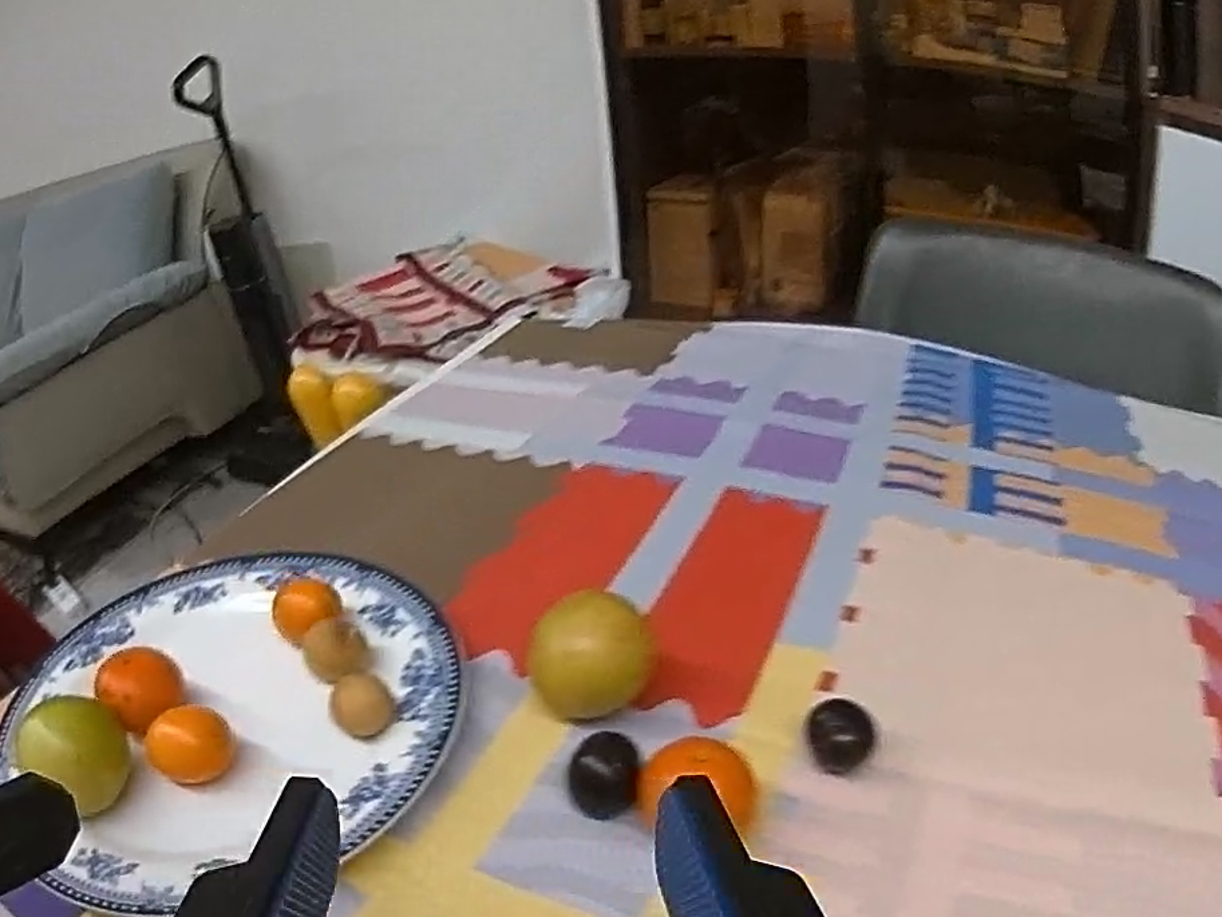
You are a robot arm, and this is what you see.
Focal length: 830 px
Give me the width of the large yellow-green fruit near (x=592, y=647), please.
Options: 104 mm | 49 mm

49 mm

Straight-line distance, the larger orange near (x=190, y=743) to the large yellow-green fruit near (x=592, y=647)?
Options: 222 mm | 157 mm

157 mm

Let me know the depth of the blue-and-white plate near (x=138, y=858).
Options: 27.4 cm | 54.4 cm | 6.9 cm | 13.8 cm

27.4 cm

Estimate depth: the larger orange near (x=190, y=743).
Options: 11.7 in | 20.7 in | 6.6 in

11.7 in

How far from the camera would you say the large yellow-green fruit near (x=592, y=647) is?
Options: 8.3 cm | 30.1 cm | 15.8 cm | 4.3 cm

30.1 cm

